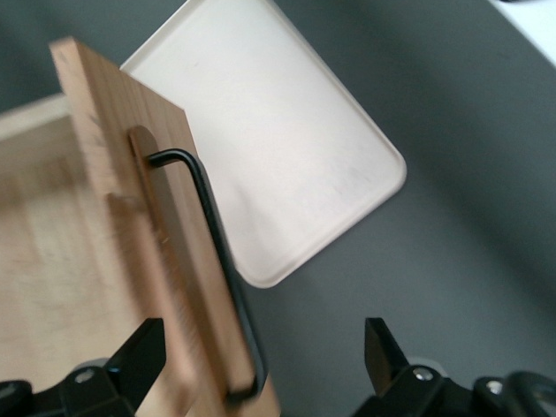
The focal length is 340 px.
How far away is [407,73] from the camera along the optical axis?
0.436 m

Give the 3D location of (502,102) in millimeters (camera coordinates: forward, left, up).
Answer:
(421, -283, 133)

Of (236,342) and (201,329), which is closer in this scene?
(201,329)

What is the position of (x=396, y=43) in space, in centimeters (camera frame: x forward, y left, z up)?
(43.6, -15.3, 21.4)

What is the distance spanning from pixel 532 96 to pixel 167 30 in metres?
0.490

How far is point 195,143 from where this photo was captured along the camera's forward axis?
1.577 feet

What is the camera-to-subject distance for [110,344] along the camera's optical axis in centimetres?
27.2

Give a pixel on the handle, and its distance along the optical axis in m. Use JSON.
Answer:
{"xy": [220, 239], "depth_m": 0.210}

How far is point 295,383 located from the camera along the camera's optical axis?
0.485 m

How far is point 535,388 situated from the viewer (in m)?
0.087

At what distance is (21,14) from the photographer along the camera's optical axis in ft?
1.673

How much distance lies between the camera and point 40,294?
287 millimetres

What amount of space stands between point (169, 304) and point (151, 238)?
37 mm

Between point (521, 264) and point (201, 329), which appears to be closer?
point (201, 329)

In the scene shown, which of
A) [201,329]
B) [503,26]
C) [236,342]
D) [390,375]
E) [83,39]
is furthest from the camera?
[83,39]

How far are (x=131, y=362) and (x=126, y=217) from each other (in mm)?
90

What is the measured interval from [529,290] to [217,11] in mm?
556

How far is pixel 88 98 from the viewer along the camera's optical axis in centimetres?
17.8
